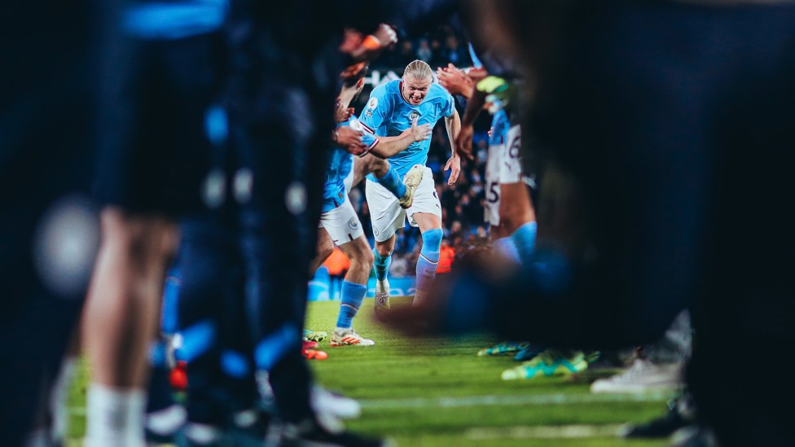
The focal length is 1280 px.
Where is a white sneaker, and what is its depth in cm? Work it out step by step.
Position in the image: (642, 379)
Edges: (590, 385), (681, 374)
Apparent size = √((681 − 590)² + (385 − 374)²) = 92 px
Physical size ≈ 32.8 cm
Distance = focal length × physical size ÷ apparent size = 1280 × 32.8 ÷ 92 = 456.3 cm
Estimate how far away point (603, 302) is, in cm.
249.8
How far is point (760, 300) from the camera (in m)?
2.687
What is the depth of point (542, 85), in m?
2.498
